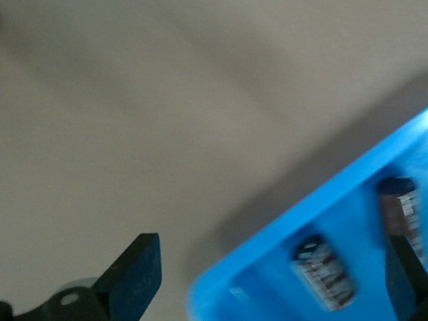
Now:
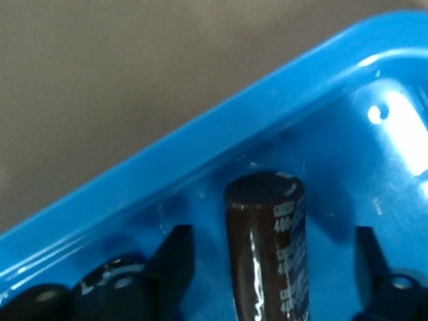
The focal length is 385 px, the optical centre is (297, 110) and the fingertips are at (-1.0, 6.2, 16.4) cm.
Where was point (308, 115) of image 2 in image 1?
[411, 144]
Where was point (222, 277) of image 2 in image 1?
[370, 243]
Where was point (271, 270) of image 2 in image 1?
[405, 228]
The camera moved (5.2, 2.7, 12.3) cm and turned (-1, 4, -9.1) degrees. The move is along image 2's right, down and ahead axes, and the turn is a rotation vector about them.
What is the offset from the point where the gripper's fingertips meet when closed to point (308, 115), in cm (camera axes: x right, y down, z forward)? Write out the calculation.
Same point in image 1: (411, 144)
Lens distortion: small
With the camera's turn undone = (411, 144) rotated by (1, -4, 9.1) degrees = (376, 152)
Shift in x = 376 - 308 = 68 px
Pixels from centre = 376 - 297 = 79 px
Depth = (focal length × move right - pixels from centre × move ahead) / shift = (385 × 5.2 - 79 × 12.3) / 68 = (2002 - 971.7) / 68 = 1030.3 / 68 = 15.2 cm
Right of the camera = (x - centre x) × depth / focal length = (308 - 297) × 15.2 / 385 = 0.4 cm
Down from the camera = (y - centre y) × depth / focal length = (115 - 110) × 15.2 / 385 = 0.2 cm
Offset = (right, down, depth) - fingertips = (0.4, 0.2, 15.2) - (-1.0, 6.2, 16.4) = (1.4, -6.0, -1.2) cm
Between the fingers? no
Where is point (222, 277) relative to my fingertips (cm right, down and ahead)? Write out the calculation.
Same point in image 1: (370, 243)
Lens distortion: small
With the camera's turn undone = (370, 243) rotated by (1, -4, 9.1) degrees = (321, 242)
Shift in x = 321 - 222 = 99 px
Pixels from centre = 321 - 297 = 24 px
Depth = (focal length × move right - pixels from centre × move ahead) / shift = (385 × 5.2 - 24 × 12.3) / 99 = (2002 - 295.2) / 99 = 1706.8 / 99 = 17.2 cm
Right of the camera = (x - centre x) × depth / focal length = (222 - 297) × 17.2 / 385 = -3.4 cm
Down from the camera = (y - centre y) × depth / focal length = (277 - 110) × 17.2 / 385 = 7.5 cm
Offset = (right, down, depth) - fingertips = (-3.4, 7.5, 17.2) - (-1.0, 6.2, 16.4) = (-2.4, 1.3, 0.8) cm
Between the fingers? maybe
